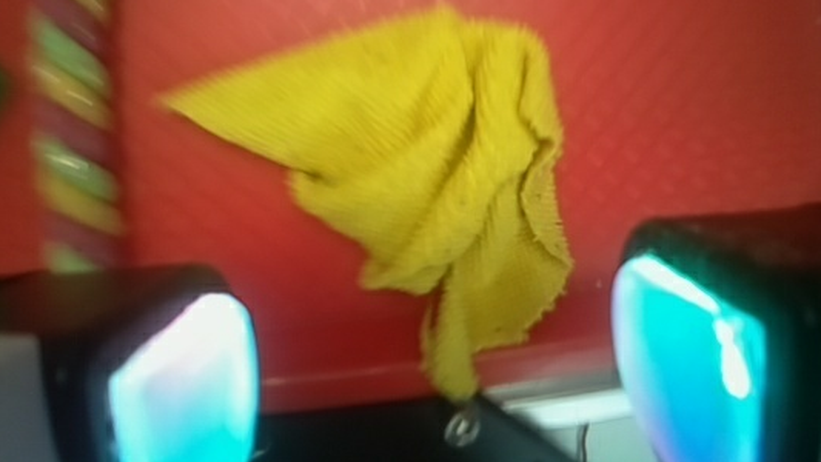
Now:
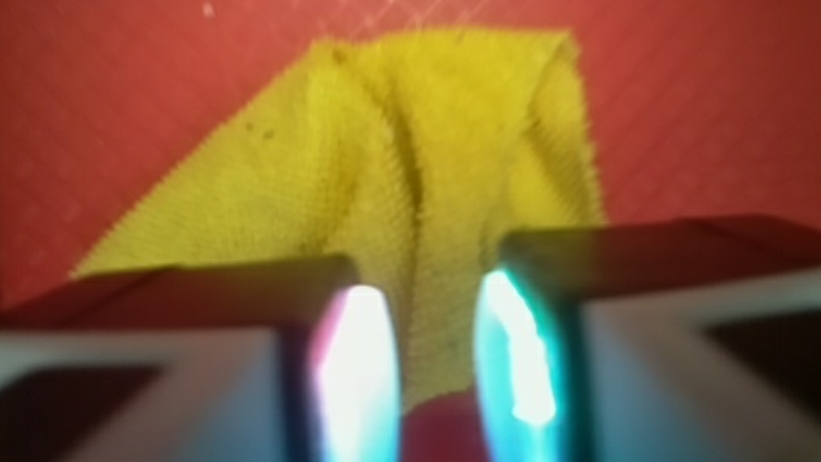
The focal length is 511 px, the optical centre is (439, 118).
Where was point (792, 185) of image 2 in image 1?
[795, 89]
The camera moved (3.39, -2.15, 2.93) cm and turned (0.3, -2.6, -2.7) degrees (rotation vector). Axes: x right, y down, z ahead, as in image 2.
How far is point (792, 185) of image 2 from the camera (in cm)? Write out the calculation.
Match in image 1: (795, 89)
Lens distortion: too large to triangulate
Estimated depth ~ 13.4 cm
